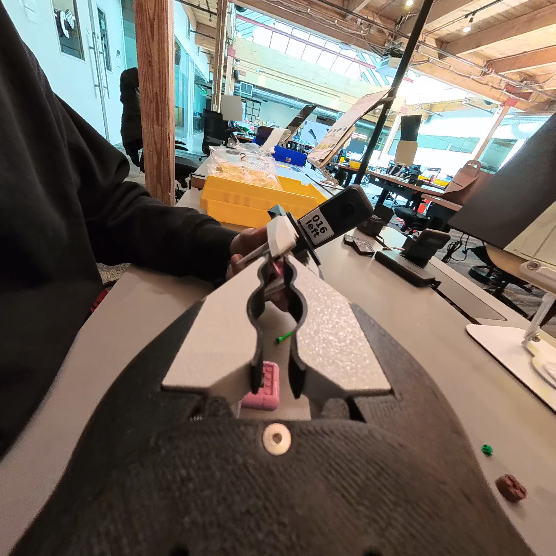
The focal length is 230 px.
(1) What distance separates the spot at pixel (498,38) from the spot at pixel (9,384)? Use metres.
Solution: approx. 6.899 meters
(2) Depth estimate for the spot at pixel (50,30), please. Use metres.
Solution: approx. 2.853 meters
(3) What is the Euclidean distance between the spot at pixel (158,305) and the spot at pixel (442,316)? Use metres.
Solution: approx. 0.464 meters
